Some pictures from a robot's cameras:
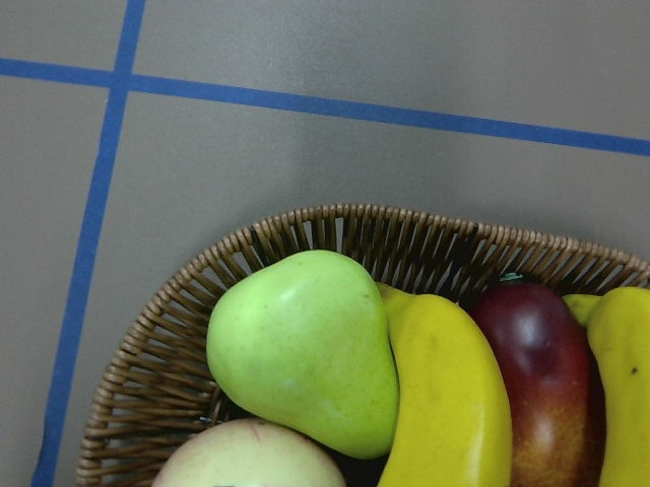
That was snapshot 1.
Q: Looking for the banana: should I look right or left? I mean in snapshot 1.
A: right
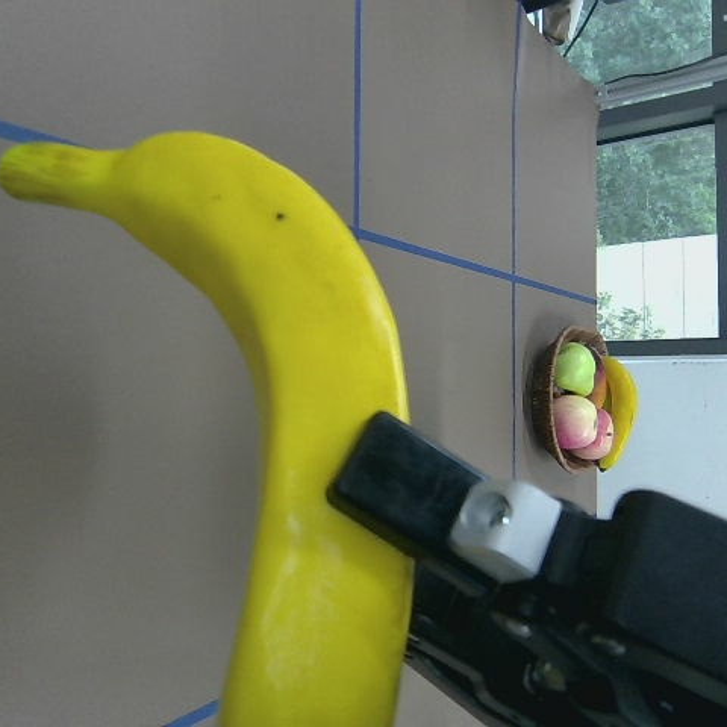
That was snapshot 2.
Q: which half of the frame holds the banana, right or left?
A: right
